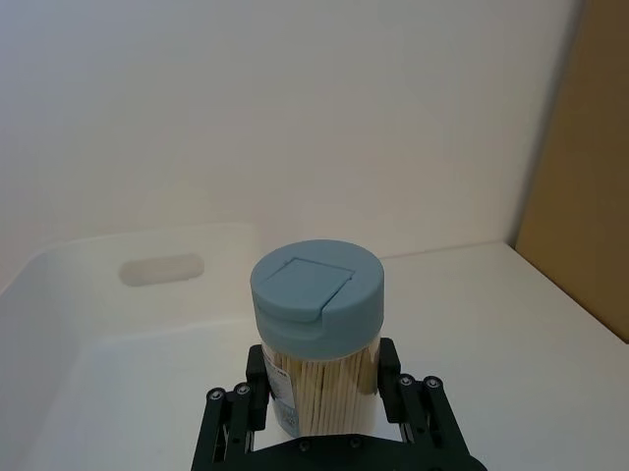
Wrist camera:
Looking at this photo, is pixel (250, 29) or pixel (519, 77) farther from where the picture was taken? pixel (519, 77)
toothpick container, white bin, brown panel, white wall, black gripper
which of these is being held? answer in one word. toothpicks
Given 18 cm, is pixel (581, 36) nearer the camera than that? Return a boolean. False
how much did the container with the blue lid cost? i can't tell its price from the photo.
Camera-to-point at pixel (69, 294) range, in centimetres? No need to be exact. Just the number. 36
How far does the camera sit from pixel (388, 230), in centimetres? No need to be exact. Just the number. 48
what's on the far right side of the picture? it's a flat brown panel that looks like cardboard or wood.
